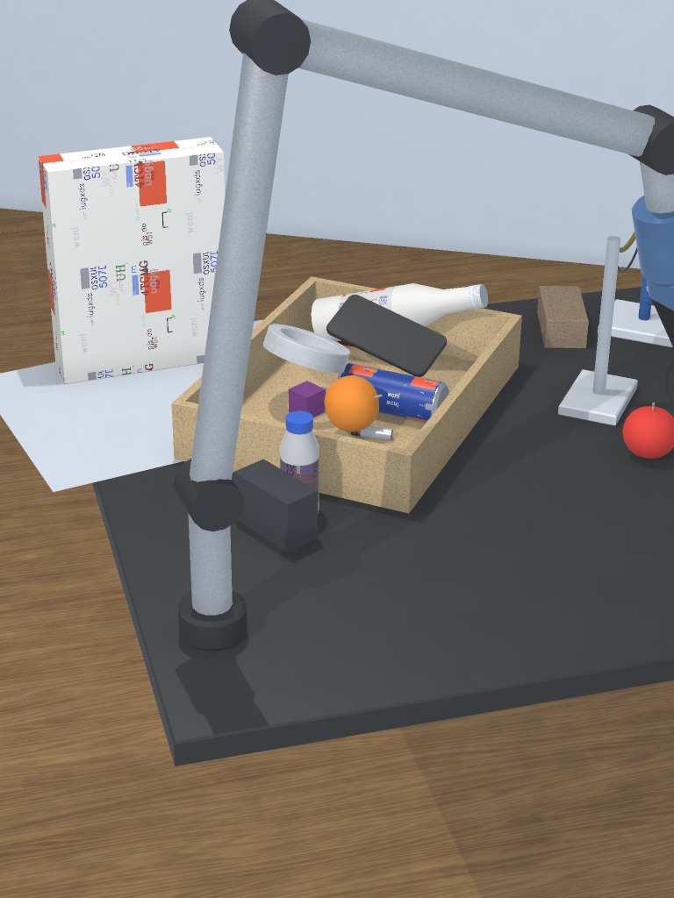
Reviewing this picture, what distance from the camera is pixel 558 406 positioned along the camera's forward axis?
2116mm

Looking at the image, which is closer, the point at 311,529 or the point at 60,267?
the point at 311,529

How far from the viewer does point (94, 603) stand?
3.092 metres

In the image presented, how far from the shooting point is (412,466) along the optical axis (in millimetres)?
1867

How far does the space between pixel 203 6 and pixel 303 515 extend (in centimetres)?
284.9

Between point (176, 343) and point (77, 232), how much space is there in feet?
0.684

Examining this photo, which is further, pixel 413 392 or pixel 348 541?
pixel 413 392

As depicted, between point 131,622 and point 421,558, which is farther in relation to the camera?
point 131,622

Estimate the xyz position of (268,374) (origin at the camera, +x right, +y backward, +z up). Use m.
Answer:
(-0.089, -2.178, 0.098)

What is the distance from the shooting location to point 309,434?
6.019 feet

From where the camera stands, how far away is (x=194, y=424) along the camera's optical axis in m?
1.956

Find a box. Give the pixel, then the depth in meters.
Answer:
(132, 254), 2.102 meters

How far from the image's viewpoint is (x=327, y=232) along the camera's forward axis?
4601 millimetres

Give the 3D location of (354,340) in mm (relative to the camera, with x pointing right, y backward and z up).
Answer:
(21, -2098, 136)

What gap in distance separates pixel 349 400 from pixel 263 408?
0.162m

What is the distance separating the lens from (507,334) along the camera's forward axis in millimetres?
2126

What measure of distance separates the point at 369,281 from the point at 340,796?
6.533 feet

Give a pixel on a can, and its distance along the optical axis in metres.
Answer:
(402,392), 2.047 metres

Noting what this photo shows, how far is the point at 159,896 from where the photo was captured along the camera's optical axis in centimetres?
245.0
